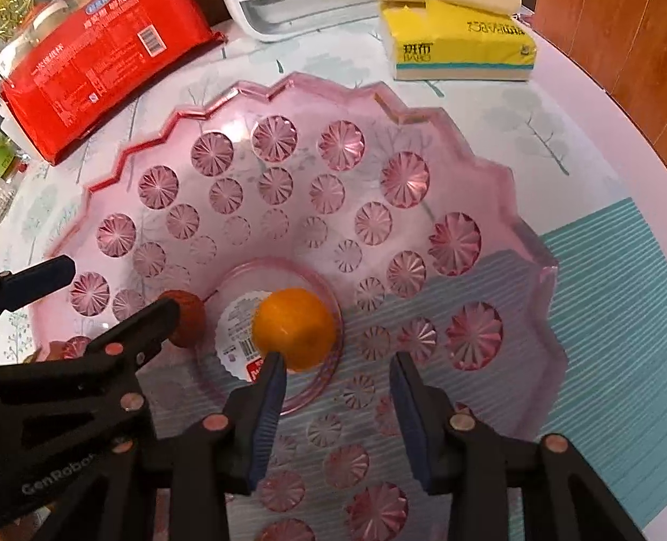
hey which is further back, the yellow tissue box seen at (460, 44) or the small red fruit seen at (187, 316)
The yellow tissue box
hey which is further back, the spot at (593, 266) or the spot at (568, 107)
The spot at (568, 107)
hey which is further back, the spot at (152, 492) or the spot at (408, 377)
The spot at (408, 377)
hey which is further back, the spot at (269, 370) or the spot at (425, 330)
The spot at (425, 330)
